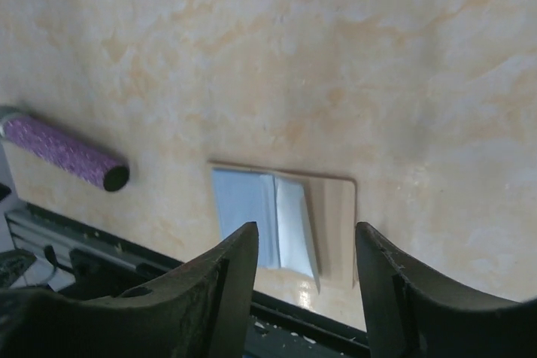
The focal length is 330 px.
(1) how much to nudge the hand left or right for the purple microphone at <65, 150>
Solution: Left 29.4 centimeters
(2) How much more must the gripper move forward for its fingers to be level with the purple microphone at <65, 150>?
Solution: 19.7 centimeters
